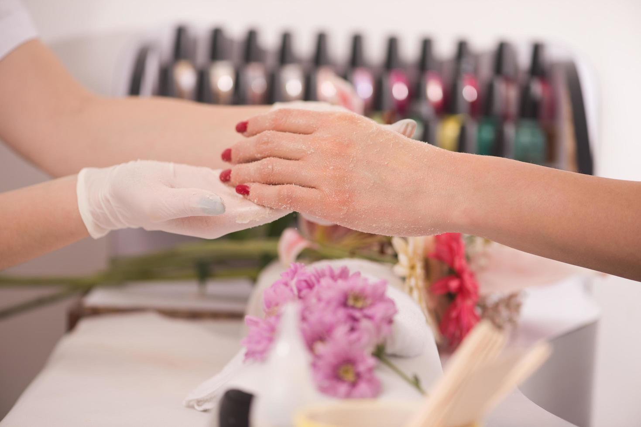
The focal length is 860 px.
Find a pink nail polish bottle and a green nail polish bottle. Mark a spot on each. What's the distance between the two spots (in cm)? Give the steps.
Pink nail polish bottle: pixel (393, 84), depth ≈ 88.7 cm
Green nail polish bottle: pixel (530, 127), depth ≈ 87.6 cm
Difference across the image ≈ 14.5 cm
Depth difference = 88.7 - 87.6 = 1.1 cm
Straight-line distance = sqrt(difference across the image^2 + depth difference^2) = sqrt(14.5^2 + 1.1^2) = 14.5 cm
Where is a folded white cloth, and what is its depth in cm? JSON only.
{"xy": [399, 343], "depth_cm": 52.3}
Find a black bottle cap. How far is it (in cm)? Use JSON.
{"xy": [493, 99], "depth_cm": 87.7}
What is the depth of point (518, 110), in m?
0.891
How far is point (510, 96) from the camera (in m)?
0.888
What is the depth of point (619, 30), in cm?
96.3
